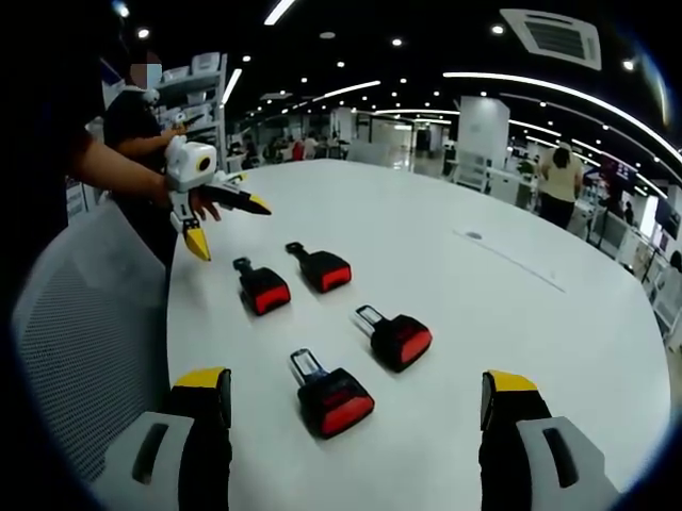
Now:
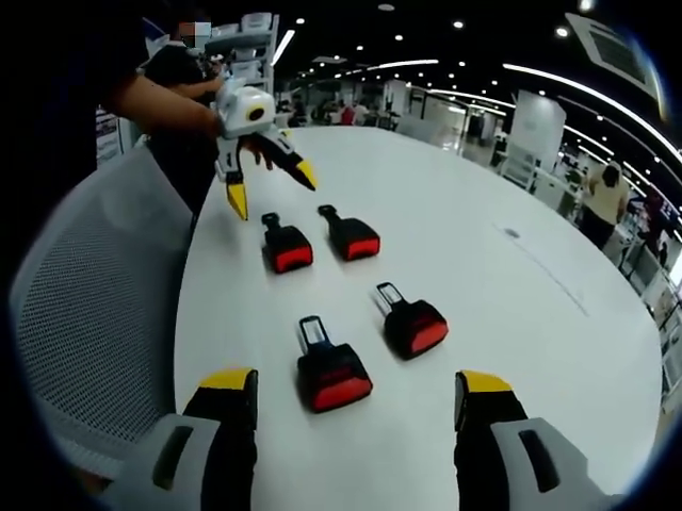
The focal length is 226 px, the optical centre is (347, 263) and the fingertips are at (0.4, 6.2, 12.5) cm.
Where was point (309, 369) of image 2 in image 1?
[310, 399]
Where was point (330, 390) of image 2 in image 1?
[335, 413]
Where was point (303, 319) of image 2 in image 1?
[293, 354]
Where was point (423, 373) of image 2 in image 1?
[418, 380]
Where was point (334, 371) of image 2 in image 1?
[334, 395]
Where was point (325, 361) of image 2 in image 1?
[323, 388]
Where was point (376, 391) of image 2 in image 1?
[378, 406]
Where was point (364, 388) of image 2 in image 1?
[367, 405]
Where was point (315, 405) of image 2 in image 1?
[324, 430]
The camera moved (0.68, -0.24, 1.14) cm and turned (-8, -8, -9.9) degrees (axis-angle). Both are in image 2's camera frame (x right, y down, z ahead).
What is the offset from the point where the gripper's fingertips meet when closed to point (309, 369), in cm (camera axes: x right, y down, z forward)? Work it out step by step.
Same point in image 1: (310, 399)
Lens distortion: too large to triangulate
Estimated depth ≈ 15.7 cm
Right of the camera ≈ -2.9 cm
Down from the camera ≈ 8.1 cm
Offset = (right, down, depth) - fingertips = (-2.9, 8.1, 15.7) - (0.4, 6.2, 12.5) = (-3.3, 1.9, 3.2) cm
If I closed now, would that point be between the fingertips? no
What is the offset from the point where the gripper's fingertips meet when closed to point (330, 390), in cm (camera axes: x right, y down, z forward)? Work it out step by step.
Same point in image 1: (335, 413)
Lens distortion: too large to triangulate
Estimated depth ≈ 14.6 cm
Right of the camera ≈ -1.2 cm
Down from the camera ≈ 9.2 cm
Offset = (right, down, depth) - fingertips = (-1.2, 9.2, 14.6) - (0.4, 6.2, 12.5) = (-1.6, 3.0, 2.1) cm
If I closed now, would that point be between the fingertips? no
